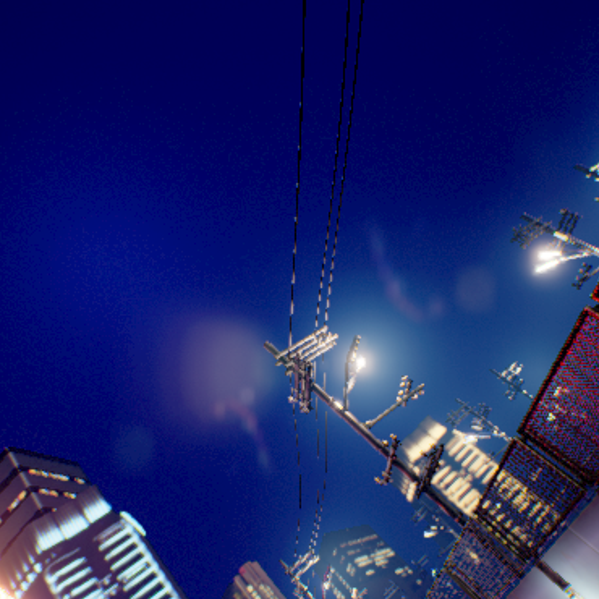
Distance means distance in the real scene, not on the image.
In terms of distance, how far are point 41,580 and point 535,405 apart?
282 ft

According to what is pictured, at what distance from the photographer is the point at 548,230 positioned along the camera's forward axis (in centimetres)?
2109

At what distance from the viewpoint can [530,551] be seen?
7.97 m

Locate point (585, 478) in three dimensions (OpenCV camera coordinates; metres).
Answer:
(3.81, 2.42, 6.53)

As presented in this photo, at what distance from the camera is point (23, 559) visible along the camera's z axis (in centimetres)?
7359

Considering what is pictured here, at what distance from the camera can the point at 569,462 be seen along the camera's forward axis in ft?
22.4

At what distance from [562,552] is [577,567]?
279 mm

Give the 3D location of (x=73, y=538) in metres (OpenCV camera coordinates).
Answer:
(-34.56, 37.08, 76.03)

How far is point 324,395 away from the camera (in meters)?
13.1

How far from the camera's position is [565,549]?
24.6 feet

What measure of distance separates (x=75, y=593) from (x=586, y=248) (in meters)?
79.2

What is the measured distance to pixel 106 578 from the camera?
71334 millimetres

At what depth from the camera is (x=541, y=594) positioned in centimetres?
840

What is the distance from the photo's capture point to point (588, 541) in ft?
23.2

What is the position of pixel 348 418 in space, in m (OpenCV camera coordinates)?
(1.25, 3.06, 12.61)
